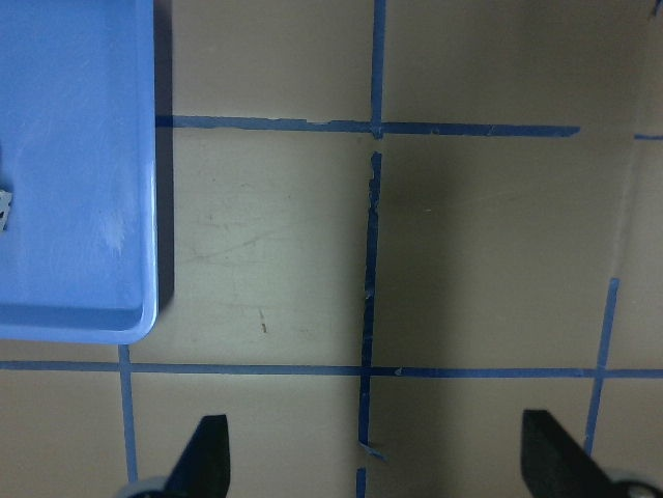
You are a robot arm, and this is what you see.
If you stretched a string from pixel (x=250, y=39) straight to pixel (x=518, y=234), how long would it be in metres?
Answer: 0.301
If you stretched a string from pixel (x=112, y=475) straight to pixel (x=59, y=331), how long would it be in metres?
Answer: 0.177
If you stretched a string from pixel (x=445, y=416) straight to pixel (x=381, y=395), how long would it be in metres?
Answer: 0.072
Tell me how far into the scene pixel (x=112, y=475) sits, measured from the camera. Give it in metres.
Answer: 0.507
